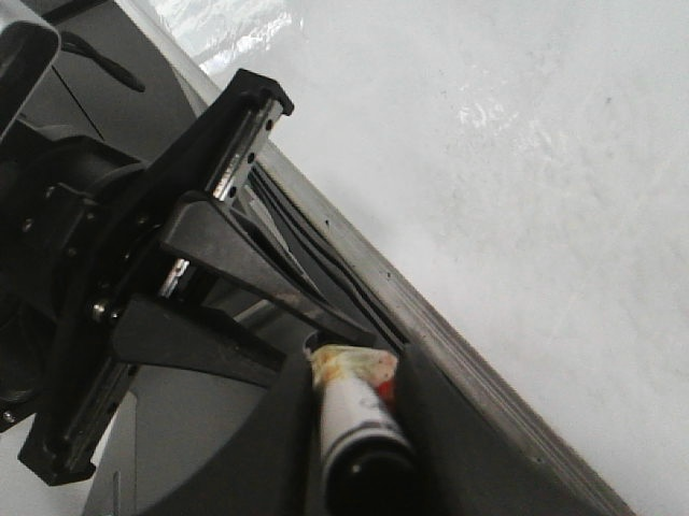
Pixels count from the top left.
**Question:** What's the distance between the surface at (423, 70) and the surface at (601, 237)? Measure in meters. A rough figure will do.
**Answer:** Close to 0.13 m.

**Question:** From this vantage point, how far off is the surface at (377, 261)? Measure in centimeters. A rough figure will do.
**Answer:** The surface at (377, 261) sits about 30 cm away.

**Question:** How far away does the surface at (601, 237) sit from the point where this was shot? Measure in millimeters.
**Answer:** 214 mm from the camera.

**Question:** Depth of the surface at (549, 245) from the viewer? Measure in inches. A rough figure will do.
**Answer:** I'd estimate 9 in.

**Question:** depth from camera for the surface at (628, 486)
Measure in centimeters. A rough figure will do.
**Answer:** It's roughly 20 cm from the lens.

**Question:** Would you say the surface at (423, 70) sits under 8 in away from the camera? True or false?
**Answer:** false

